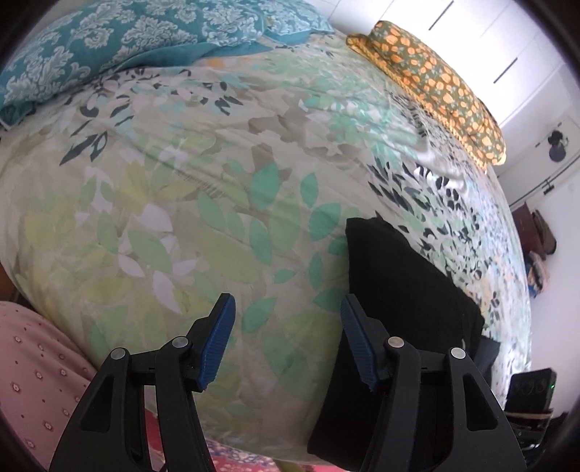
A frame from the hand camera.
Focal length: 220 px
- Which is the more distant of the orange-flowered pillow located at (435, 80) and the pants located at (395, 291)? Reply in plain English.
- Of the orange-flowered pillow located at (435, 80) and the pants located at (395, 291), the one with the larger depth is the orange-flowered pillow.
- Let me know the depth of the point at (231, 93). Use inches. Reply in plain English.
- The point at (231, 93) lies at roughly 11.6 inches from the camera.
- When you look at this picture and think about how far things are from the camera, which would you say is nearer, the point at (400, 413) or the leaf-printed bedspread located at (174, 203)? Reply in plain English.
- Weighing the point at (400, 413) against the leaf-printed bedspread located at (174, 203) for camera distance, the nearer is the point at (400, 413).
